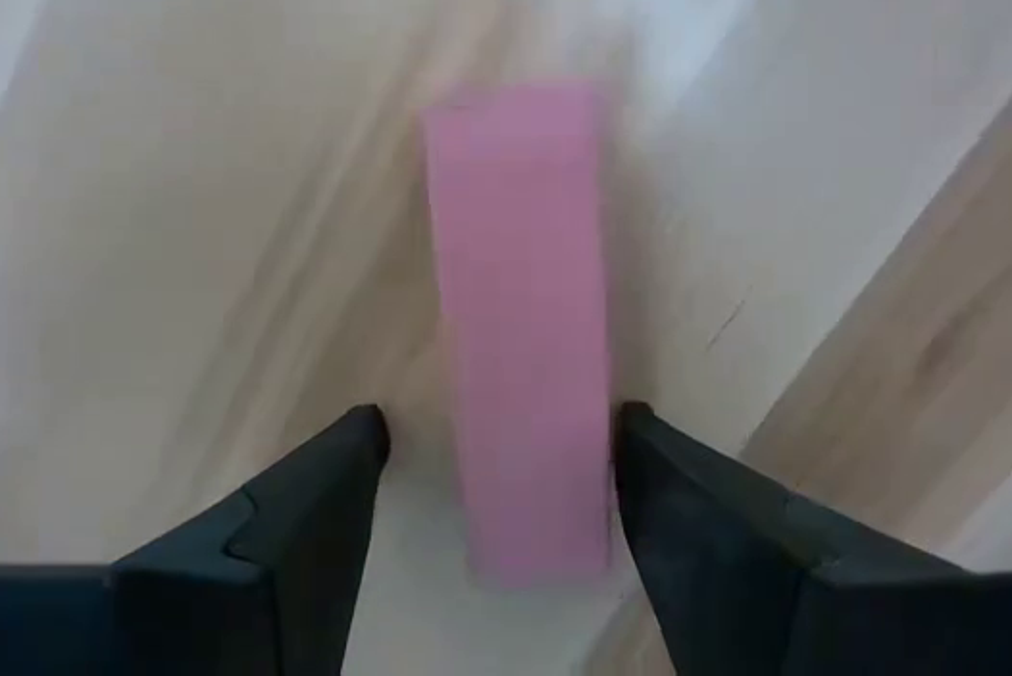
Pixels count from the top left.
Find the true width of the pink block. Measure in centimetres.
2 cm
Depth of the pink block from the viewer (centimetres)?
8 cm
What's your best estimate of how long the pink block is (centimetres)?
7 cm
